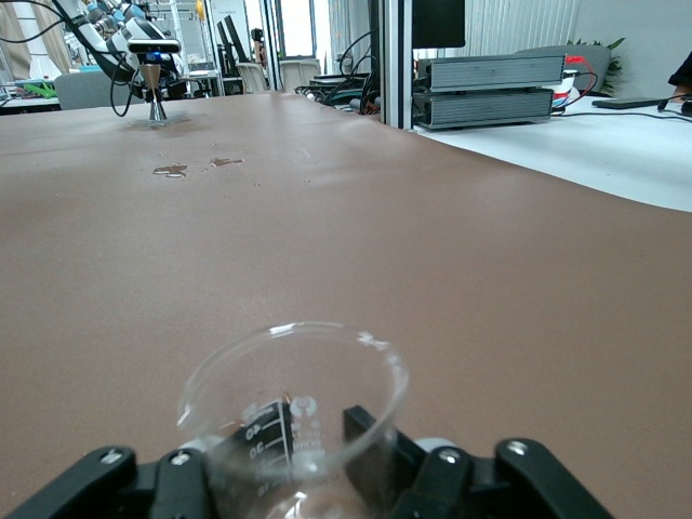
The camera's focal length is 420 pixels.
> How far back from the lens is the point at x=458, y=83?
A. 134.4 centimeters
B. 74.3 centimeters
B.
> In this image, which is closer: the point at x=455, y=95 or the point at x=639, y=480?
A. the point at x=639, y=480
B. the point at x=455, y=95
A.
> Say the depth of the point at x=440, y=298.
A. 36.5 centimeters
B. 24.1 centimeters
B.
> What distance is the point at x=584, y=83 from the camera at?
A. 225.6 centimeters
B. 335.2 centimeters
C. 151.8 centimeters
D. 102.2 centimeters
D.
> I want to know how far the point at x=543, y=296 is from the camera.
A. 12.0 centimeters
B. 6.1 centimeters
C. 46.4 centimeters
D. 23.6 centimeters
D.
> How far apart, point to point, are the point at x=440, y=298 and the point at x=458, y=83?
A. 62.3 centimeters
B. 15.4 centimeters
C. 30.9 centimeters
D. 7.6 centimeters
A.
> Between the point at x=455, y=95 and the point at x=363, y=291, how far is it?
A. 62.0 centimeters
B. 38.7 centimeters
A.
